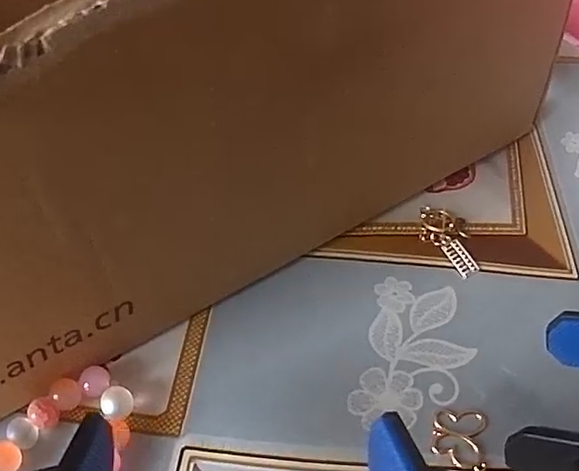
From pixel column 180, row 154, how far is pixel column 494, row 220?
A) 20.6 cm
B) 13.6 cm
B
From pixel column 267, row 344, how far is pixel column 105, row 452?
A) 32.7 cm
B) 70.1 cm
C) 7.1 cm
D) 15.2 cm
C
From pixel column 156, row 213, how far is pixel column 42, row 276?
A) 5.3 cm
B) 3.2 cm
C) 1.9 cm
B
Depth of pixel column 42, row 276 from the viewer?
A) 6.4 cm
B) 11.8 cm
B
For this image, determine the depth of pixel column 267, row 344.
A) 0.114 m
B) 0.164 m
B
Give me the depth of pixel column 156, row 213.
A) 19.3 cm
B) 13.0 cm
B
